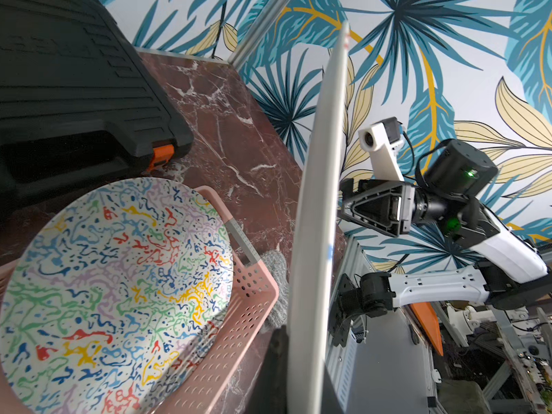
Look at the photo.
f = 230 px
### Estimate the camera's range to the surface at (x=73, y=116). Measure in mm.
294 millimetres

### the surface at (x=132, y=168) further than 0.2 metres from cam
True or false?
True

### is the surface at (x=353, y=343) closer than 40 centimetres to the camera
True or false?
False

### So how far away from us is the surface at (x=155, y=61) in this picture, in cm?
55 centimetres

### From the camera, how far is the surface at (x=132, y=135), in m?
0.34 metres

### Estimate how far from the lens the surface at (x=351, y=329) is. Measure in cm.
62 centimetres

